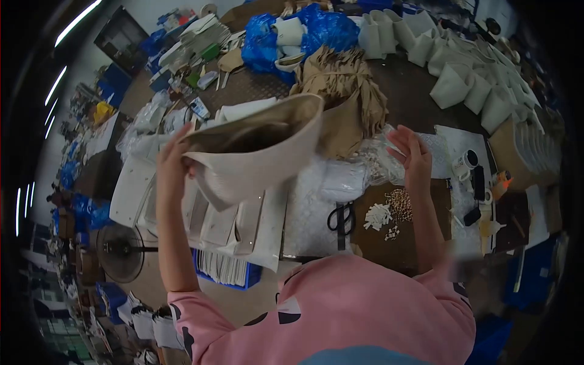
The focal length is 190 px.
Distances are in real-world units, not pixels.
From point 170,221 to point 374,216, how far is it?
644mm

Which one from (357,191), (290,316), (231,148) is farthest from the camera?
(357,191)

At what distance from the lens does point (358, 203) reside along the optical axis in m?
0.676

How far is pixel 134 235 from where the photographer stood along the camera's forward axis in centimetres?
115.9

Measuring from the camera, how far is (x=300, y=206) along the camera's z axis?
28.85 inches

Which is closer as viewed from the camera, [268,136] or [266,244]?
[268,136]

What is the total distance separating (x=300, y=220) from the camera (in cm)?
71.7

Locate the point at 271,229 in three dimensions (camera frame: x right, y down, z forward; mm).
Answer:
(-62, 161, 725)

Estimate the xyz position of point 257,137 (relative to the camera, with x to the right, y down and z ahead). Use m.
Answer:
(-0.069, -0.118, 0.418)

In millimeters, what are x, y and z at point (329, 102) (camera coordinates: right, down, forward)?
(150, -308, 609)

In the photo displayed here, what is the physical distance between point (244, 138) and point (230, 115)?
40.8cm

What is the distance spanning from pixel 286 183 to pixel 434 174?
66.8cm

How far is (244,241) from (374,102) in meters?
0.697

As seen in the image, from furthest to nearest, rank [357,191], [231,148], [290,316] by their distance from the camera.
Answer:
[357,191], [231,148], [290,316]

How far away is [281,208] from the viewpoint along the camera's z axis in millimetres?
744

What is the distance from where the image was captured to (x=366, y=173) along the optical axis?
2.214ft

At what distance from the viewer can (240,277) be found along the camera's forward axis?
1215 mm

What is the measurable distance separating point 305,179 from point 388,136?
45.5cm

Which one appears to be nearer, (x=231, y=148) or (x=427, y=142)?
(x=231, y=148)

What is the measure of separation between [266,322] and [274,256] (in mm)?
473

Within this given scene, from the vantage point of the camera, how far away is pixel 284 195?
29.58 inches

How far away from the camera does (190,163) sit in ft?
0.936

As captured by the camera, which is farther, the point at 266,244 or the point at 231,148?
the point at 266,244
